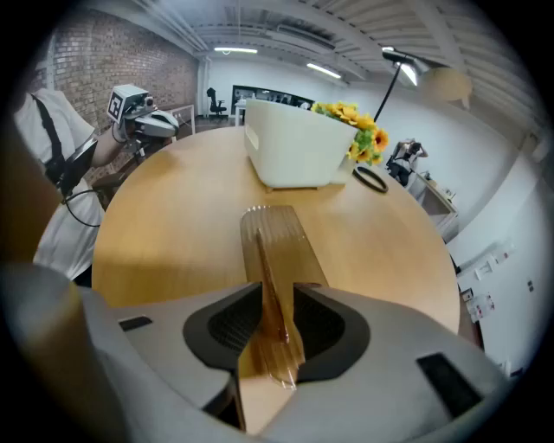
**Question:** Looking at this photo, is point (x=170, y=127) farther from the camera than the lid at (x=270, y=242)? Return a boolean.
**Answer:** true

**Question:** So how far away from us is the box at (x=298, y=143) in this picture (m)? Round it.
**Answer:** 0.16 m

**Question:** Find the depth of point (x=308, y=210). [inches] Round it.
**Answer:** 9 in

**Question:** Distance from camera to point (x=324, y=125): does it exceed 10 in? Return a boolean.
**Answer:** false

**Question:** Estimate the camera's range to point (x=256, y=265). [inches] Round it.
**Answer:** 6 in

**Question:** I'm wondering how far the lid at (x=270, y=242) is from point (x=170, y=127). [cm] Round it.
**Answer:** 32 cm

